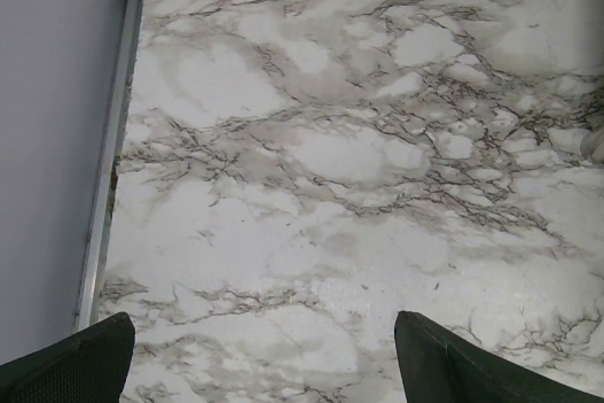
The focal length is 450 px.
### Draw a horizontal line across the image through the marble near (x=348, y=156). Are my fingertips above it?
no

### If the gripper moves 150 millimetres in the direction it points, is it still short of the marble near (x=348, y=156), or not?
yes

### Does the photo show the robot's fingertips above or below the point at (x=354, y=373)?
above

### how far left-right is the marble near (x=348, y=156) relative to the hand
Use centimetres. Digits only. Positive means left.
-6.2

